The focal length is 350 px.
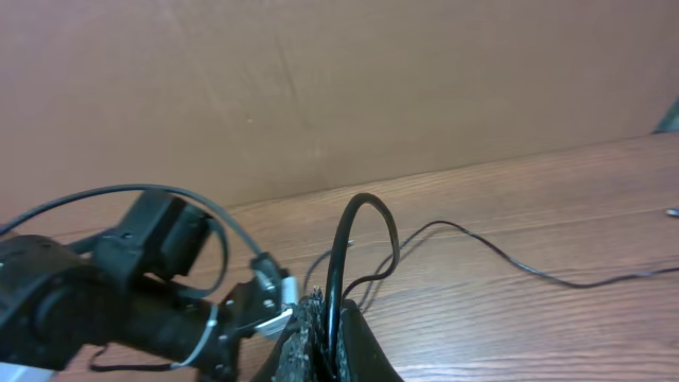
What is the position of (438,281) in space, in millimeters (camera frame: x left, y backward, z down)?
(-176, -592, 159)

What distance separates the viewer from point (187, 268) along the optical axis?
0.984 ft

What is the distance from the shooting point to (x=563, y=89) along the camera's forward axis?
58.8cm

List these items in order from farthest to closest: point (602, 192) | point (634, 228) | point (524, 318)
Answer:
point (602, 192), point (634, 228), point (524, 318)

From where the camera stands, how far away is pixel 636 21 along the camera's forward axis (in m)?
0.499

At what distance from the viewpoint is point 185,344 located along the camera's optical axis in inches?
11.40

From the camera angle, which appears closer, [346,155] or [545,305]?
[545,305]

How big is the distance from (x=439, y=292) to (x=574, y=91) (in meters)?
0.419

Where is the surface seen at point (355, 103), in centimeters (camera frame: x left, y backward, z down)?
(-3.4, -60.2, -15.0)

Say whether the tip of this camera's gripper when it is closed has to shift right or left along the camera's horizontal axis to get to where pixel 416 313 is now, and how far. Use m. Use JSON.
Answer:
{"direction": "right", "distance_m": 0.132}

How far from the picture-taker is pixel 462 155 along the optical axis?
2.318ft

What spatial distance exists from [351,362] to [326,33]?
1.686ft

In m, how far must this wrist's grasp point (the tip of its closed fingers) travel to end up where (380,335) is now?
0.513

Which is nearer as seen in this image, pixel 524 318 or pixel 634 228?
pixel 524 318

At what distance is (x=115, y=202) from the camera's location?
79.2 cm

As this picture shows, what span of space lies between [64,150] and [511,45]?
827mm

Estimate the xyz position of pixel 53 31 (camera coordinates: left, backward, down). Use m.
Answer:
(0.407, -0.492, -0.228)

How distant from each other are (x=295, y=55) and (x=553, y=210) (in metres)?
0.528

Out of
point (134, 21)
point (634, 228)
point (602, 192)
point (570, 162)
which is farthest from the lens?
point (570, 162)

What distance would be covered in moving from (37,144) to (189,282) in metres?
0.393

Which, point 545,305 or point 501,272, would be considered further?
point 501,272

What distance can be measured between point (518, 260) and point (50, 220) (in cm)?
105.0

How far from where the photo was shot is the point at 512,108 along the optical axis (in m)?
0.618

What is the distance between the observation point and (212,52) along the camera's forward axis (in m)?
0.522

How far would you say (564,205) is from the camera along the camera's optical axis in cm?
62.4

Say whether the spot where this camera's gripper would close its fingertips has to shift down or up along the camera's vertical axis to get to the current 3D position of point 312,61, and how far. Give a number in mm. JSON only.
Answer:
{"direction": "up", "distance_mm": 235}

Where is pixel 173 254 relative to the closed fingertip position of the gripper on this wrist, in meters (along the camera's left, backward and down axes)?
(0.137, -0.194, 0.020)
